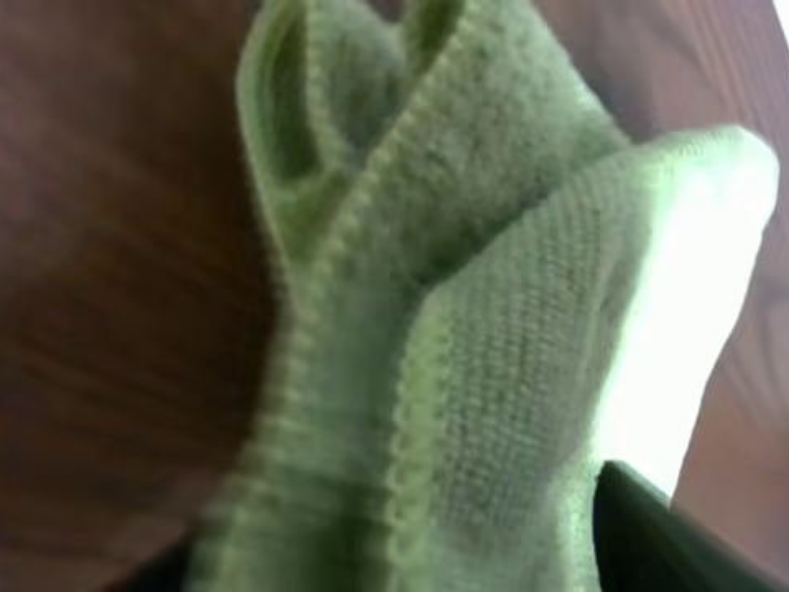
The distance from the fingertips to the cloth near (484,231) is five centimetres.
